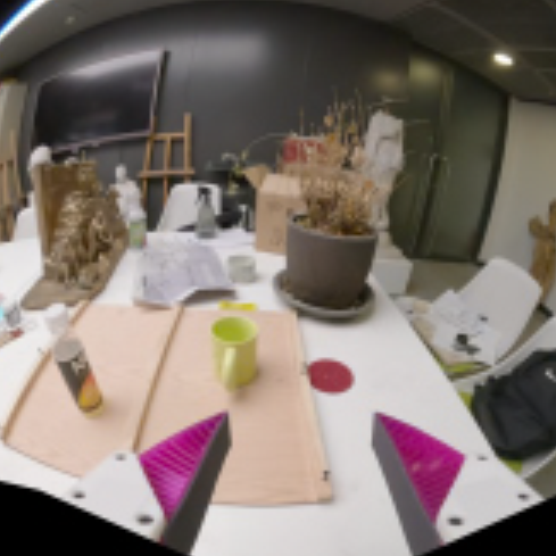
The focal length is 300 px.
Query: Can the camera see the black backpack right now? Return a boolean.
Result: true
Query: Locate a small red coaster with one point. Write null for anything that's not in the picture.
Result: (332, 373)
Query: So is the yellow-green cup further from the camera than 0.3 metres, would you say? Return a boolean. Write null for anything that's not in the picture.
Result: true
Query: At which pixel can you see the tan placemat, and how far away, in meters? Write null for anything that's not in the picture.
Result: (257, 431), 0.405 metres
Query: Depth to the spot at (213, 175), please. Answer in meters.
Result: approx. 2.516 metres
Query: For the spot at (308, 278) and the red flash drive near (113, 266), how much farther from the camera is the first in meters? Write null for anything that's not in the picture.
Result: null
